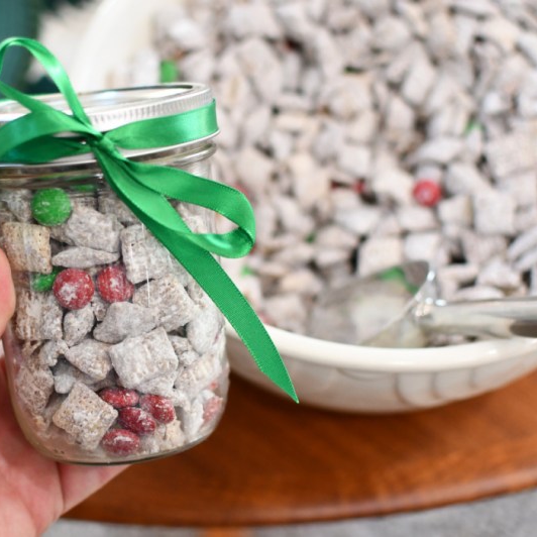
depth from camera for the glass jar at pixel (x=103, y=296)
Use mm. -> 397 millimetres
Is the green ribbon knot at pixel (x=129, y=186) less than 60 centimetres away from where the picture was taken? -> yep
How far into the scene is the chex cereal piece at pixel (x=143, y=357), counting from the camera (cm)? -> 40.0 centimetres
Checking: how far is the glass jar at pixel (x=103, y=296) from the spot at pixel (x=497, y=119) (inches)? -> 11.1 inches
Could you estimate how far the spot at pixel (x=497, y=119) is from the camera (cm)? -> 58.9 centimetres
